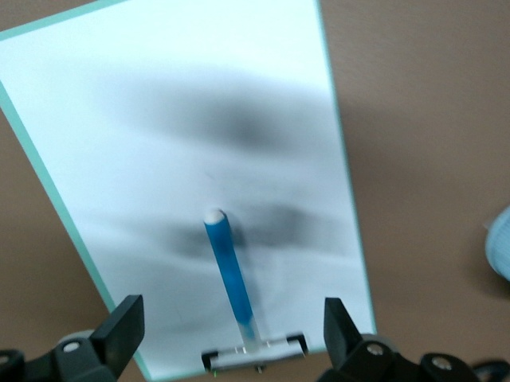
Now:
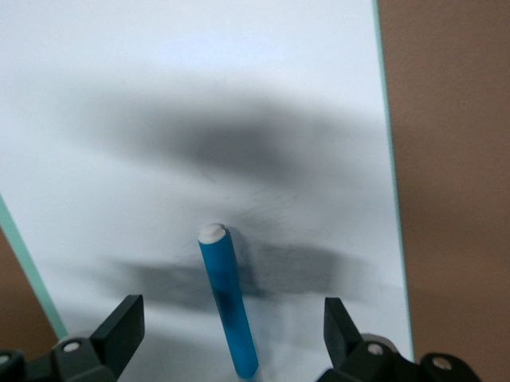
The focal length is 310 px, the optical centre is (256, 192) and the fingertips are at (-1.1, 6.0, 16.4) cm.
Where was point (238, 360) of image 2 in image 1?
[236, 307]
